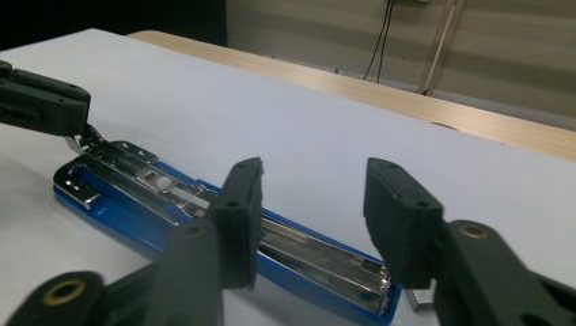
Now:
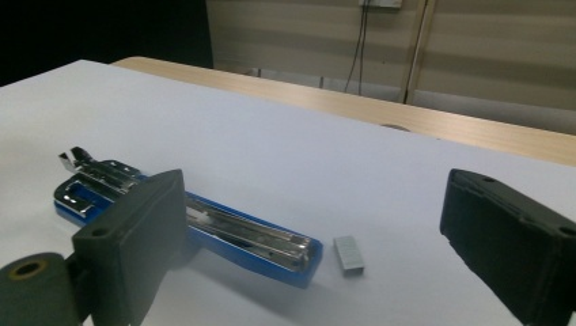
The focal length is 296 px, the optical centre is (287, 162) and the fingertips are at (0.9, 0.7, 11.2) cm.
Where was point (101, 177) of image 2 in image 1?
[111, 161]
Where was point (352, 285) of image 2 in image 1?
[425, 324]
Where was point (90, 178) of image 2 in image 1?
[98, 161]
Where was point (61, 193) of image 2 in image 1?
[63, 177]
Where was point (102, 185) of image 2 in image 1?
[112, 171]
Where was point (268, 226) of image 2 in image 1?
[329, 243]
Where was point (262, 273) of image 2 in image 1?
[319, 305]
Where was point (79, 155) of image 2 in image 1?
[86, 132]
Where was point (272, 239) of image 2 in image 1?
[337, 263]
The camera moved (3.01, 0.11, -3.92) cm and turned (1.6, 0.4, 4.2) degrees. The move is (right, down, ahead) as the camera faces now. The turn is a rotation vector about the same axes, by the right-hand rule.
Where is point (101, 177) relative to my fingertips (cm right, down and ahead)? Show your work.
Match in image 1: (111, 161)
Lens distortion: small
Without the rotation = (111, 161) rotated by (-1.6, -0.4, -4.2) degrees = (109, 182)
Parallax in x = 109 - 101 = 8 px, too small to triangulate
Depth by eye ≈ 21.5 cm
Right of the camera = (x - centre x) × depth / focal length = (101 - 287) × 21.5 / 296 = -13.5 cm
Down from the camera = (y - centre y) × depth / focal length = (177 - 162) × 21.5 / 296 = 1.1 cm
From the fingertips = (right, down, depth) - fingertips = (-13.5, 1.1, 21.5) - (0.9, 0.7, 11.2) = (-14.4, 0.4, 10.3) cm
Would closing now pinch that exact spot? no
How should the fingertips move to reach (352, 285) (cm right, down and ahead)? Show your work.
Match in image 1: (425, 324)
Lens distortion: small
Without the rotation = (425, 324) rotated by (-1.6, -0.4, -4.2) degrees = (437, 324)
Parallax in x = 437 - 352 = 85 px
Pixels from centre = 437 - 287 = 150 px
Depth = (focal length × move right - pixels from centre × move ahead) / parallax = (296 × 3.01 - 150 × (-3.92)) / 85 = (890.96 - (-588)) / 85 = 1478.96 / 85 = 17.4 cm
Right of the camera = (x - centre x) × depth / focal length = (352 - 287) × 17.4 / 296 = 3.8 cm
Down from the camera = (y - centre y) × depth / focal length = (285 - 162) × 17.4 / 296 = 7.2 cm
From the fingertips = (right, down, depth) - fingertips = (3.8, 7.2, 17.4) - (0.9, 0.7, 11.2) = (2.9, 6.5, 6.2) cm
Would closing now pinch that exact spot? no
